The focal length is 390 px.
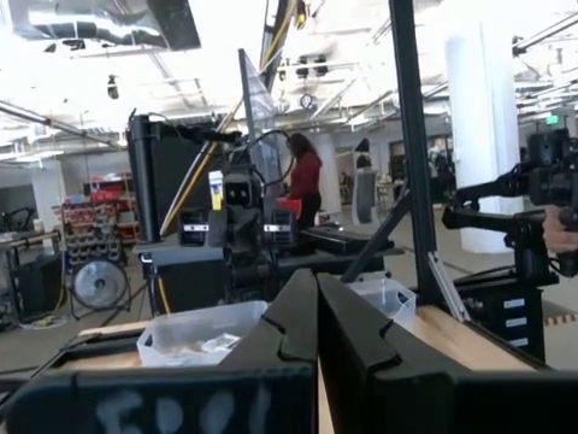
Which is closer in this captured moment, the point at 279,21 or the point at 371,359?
the point at 371,359

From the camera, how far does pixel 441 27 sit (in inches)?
136.19

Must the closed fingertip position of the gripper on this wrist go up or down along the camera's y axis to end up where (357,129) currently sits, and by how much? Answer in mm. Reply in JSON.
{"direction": "up", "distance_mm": 969}

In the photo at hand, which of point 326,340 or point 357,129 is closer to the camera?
point 326,340

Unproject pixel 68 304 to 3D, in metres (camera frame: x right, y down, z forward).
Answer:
(-1.859, 0.734, 3.224)

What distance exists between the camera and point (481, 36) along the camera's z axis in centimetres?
333.1

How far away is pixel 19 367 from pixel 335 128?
11.618 ft

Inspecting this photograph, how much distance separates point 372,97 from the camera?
14.184 ft

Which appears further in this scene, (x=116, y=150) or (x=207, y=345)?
(x=116, y=150)

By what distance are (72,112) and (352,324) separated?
16.280 ft

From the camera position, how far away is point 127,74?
4.15m

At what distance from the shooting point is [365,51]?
13.636ft

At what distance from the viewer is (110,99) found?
4.21 metres

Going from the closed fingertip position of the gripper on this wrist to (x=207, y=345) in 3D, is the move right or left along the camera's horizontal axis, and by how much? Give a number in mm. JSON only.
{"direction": "left", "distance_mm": 124}

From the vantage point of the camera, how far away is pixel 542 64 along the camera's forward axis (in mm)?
4215

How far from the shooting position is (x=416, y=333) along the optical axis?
1.668 ft

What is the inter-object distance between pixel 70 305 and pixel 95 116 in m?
2.21

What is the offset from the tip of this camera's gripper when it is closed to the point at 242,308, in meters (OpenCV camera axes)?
(-0.077, 0.114, 0.465)

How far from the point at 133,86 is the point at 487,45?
11.446 ft

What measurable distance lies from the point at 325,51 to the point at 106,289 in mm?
3205

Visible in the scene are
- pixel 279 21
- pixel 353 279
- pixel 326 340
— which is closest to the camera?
pixel 326 340

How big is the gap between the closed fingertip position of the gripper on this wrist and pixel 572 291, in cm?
274.3

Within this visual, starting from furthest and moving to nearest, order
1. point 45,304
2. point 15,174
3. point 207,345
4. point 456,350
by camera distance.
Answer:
point 15,174 > point 45,304 > point 207,345 > point 456,350

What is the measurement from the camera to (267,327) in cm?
7.3

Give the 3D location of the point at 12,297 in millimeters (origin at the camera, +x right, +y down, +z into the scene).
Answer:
(-2270, 658, 3133)

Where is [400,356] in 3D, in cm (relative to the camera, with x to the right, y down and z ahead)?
(1.8, 2.2, 6.2)

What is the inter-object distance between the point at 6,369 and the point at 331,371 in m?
2.89
